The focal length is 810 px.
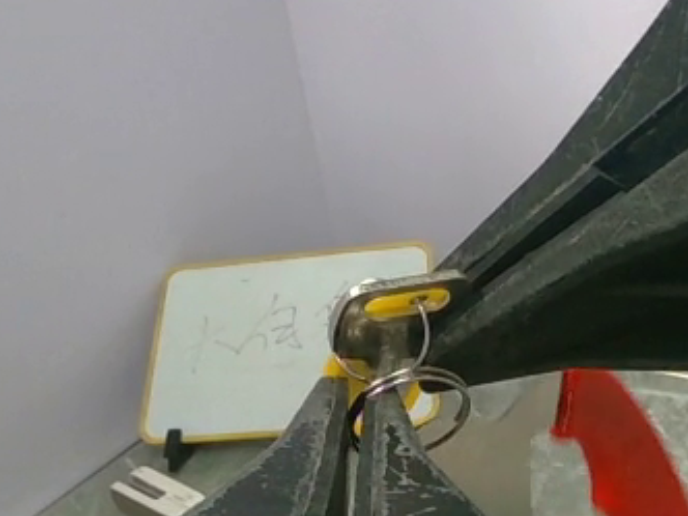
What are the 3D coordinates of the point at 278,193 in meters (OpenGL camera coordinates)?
(-0.077, 0.077, -1.000)

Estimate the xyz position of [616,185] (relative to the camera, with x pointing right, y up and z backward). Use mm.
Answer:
(42, 11, -124)

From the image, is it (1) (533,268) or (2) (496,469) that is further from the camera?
(2) (496,469)

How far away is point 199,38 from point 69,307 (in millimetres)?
313

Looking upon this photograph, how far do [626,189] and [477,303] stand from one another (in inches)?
1.19

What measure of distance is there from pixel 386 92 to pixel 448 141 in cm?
9.2

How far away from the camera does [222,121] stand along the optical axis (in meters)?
0.919

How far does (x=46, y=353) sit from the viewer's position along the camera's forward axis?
0.794m

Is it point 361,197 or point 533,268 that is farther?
point 361,197

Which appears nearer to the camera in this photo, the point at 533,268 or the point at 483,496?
the point at 533,268

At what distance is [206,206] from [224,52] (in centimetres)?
16.8

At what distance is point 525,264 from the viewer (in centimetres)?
13.0

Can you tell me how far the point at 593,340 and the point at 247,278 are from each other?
0.754 m

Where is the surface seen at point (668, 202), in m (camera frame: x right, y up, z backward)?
(0.047, 0.008, -0.114)

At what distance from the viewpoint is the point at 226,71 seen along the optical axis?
3.005 ft

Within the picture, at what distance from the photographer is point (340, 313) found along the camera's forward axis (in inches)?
5.38

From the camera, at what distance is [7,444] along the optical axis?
30.37 inches

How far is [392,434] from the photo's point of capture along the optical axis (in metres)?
0.112

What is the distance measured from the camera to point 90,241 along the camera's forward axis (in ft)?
2.677

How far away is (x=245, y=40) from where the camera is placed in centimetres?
93.0

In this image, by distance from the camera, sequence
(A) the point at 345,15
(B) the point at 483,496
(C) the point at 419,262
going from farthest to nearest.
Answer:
1. (A) the point at 345,15
2. (C) the point at 419,262
3. (B) the point at 483,496

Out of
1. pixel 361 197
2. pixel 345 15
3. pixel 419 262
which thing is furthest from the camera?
pixel 361 197

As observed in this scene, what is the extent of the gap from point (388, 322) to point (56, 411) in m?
0.743
